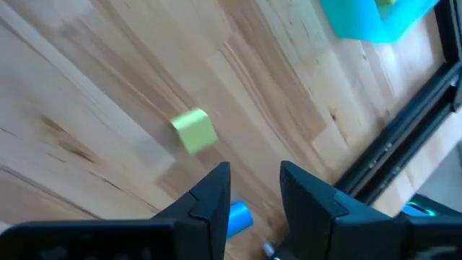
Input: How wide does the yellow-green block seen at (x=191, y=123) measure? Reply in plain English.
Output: About 31 mm, judging by the image.
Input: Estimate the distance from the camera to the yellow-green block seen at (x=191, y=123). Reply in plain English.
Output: Approximately 206 mm.
